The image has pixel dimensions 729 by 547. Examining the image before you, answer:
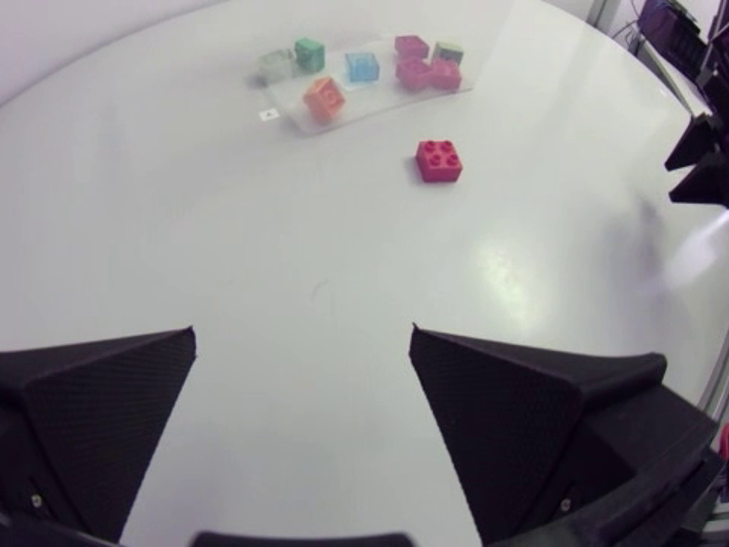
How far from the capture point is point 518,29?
1.559ft

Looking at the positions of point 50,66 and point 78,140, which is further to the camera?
point 50,66

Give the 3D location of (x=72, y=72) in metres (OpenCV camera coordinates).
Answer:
(-0.466, -0.331, 0.337)

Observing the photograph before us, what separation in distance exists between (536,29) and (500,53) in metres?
0.224

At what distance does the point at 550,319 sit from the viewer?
24.8cm

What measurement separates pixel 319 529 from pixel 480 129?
37.5cm

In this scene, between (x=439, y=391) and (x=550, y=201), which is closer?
(x=439, y=391)

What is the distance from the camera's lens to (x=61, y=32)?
0.977 ft

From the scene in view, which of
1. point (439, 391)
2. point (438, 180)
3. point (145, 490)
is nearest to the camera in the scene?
point (439, 391)

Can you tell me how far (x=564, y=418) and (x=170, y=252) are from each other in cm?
26.6

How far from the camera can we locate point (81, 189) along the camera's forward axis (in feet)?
0.820

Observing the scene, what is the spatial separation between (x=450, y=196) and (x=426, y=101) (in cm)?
13.1

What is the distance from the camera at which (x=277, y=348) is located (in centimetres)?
21.8

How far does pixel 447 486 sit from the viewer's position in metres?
0.192

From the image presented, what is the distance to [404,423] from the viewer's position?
0.207 m

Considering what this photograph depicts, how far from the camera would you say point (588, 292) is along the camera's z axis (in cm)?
26.2

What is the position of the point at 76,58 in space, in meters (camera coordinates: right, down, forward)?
(-0.493, -0.383, 0.357)

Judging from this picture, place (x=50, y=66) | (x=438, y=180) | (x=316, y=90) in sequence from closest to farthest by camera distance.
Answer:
1. (x=316, y=90)
2. (x=438, y=180)
3. (x=50, y=66)

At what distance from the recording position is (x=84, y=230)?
0.233m

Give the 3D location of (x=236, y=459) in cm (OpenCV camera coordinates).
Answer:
(-7.5, 12.0, 18.5)

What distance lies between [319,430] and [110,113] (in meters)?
0.413

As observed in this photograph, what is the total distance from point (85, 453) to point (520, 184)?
1.146 feet

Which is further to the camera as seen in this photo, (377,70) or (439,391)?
(377,70)
